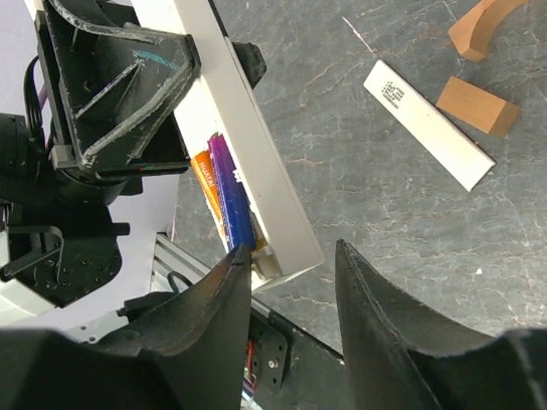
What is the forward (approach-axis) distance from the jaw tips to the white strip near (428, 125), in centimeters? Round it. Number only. 20
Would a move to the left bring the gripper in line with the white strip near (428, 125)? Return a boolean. False
